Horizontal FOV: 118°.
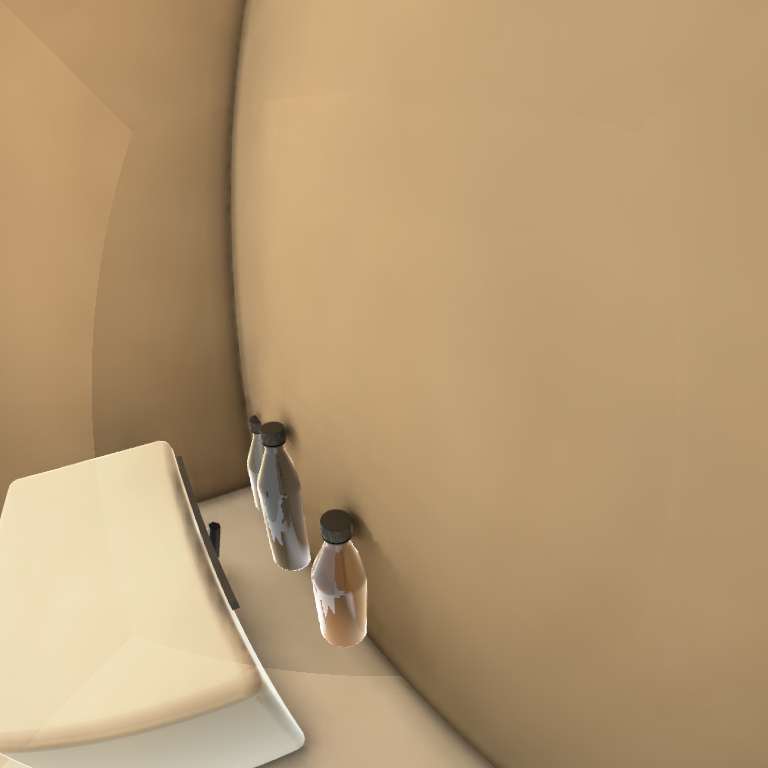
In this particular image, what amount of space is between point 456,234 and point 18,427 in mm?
632

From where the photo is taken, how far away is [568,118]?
10.2 centimetres

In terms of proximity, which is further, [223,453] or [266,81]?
[223,453]

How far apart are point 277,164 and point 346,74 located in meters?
0.14

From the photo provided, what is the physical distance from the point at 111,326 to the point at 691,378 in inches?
23.39

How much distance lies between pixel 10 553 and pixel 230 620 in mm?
231

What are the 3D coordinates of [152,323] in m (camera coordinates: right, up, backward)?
(-0.335, 0.088, -0.462)

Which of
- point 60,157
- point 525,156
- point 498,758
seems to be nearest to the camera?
point 525,156

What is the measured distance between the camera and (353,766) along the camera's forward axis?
244mm

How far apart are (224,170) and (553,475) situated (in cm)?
54.4

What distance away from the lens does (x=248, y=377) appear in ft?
1.79

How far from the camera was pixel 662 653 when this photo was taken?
4.14 inches

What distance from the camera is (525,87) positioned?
110 mm

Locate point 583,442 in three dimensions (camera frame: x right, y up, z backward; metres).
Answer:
(0.081, -0.024, -0.135)

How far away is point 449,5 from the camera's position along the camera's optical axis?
0.385ft

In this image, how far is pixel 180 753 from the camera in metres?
0.14

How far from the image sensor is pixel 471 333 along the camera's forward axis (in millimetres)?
173

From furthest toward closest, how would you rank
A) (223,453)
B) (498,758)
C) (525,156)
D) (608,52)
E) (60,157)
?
(223,453)
(60,157)
(498,758)
(525,156)
(608,52)

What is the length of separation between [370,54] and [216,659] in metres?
0.39

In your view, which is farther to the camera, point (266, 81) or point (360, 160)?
point (266, 81)

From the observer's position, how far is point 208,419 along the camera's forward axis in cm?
57.1

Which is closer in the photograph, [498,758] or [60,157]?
[498,758]

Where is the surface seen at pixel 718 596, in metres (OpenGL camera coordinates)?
(0.131, -0.083, -0.086)
